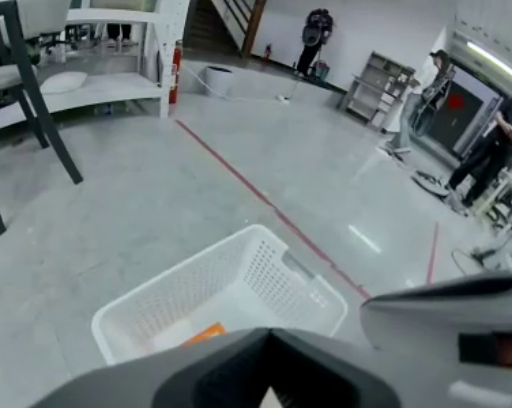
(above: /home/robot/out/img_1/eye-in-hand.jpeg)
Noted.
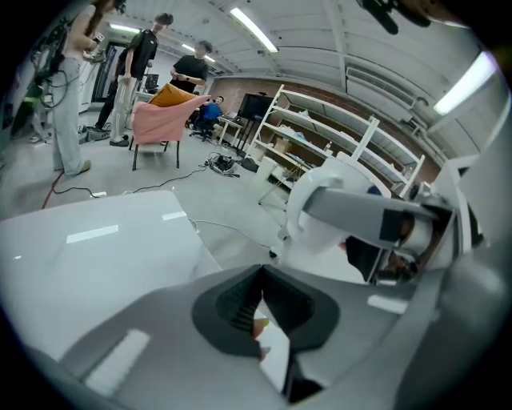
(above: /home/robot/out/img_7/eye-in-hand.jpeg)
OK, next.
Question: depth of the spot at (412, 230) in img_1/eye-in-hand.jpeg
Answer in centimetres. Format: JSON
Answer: {"value_cm": 103.2}

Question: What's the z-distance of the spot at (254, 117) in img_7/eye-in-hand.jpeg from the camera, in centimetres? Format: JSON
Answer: {"value_cm": 268.9}

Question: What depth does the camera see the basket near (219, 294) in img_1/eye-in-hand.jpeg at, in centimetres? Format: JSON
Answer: {"value_cm": 48.5}

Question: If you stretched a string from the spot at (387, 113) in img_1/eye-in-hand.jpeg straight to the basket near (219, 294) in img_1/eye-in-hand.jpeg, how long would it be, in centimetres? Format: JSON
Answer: {"value_cm": 380.0}

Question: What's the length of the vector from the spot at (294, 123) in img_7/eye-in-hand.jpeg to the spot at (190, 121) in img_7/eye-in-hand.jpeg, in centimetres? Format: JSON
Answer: {"value_cm": 362.5}

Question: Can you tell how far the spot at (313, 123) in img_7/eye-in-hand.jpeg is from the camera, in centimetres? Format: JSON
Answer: {"value_cm": 188.2}

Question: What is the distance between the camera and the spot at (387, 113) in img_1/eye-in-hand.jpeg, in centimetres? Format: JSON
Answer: {"value_cm": 296.2}

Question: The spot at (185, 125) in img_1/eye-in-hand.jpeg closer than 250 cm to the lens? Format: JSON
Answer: {"value": true}

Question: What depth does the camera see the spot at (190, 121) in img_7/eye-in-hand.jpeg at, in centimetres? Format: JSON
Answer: {"value_cm": 349.8}

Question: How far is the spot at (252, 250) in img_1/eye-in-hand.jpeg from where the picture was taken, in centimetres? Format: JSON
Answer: {"value_cm": 45.6}

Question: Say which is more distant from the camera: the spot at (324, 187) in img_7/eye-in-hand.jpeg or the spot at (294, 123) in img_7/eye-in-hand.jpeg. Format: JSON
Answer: {"value": "spot at (294, 123) in img_7/eye-in-hand.jpeg"}

